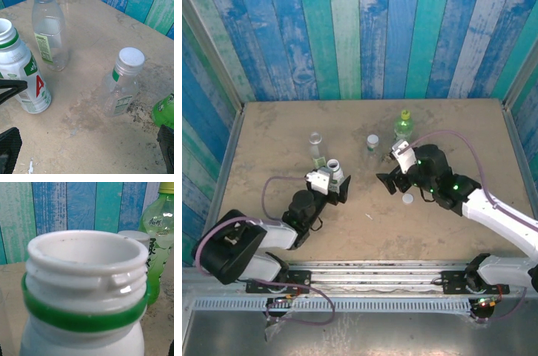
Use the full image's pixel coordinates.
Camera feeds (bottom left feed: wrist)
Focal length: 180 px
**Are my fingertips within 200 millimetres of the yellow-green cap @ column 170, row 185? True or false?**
false

